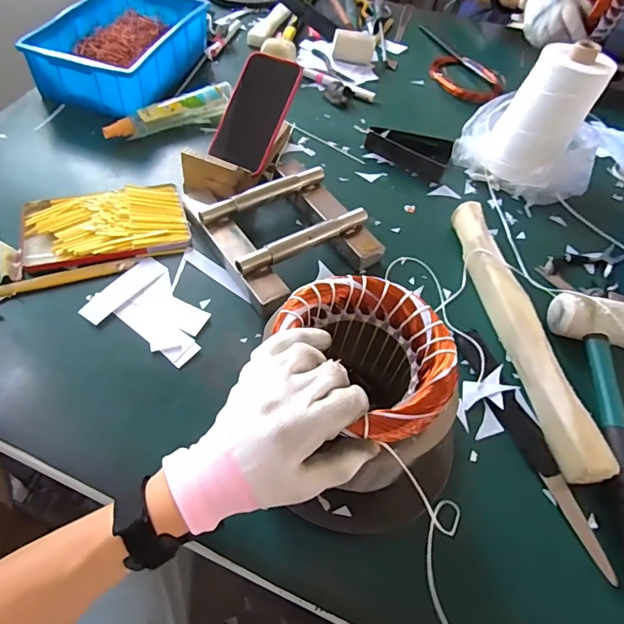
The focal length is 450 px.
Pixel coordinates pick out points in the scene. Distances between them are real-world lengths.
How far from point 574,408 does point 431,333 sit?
0.639 feet

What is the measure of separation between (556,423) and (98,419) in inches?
16.88

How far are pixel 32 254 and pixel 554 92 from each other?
0.662 metres

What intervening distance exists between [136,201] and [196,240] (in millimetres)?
99

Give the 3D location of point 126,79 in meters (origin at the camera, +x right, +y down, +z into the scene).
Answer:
(-0.271, -0.337, 0.613)

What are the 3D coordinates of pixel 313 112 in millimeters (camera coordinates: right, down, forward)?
(-4, -331, 746)

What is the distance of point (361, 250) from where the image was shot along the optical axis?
1.785ft

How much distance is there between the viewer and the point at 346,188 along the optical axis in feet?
2.140

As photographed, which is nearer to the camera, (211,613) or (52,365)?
(52,365)

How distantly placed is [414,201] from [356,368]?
0.314m

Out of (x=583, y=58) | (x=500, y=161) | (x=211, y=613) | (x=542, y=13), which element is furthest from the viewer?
(x=211, y=613)

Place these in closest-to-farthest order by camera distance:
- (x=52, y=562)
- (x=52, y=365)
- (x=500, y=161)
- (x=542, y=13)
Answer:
(x=52, y=562)
(x=52, y=365)
(x=500, y=161)
(x=542, y=13)

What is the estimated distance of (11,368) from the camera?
41.2cm

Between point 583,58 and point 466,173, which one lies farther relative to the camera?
point 466,173

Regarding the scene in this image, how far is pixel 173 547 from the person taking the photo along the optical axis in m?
0.288

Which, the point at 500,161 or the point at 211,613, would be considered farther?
the point at 211,613

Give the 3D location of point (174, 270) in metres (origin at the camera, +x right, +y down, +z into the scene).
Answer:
(-0.167, -0.050, 0.515)

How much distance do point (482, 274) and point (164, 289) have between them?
367 mm

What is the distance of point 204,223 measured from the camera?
1.725ft

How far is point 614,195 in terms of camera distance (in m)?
0.705

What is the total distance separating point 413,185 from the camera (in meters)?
0.671

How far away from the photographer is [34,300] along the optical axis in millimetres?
456

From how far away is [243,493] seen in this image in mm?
288
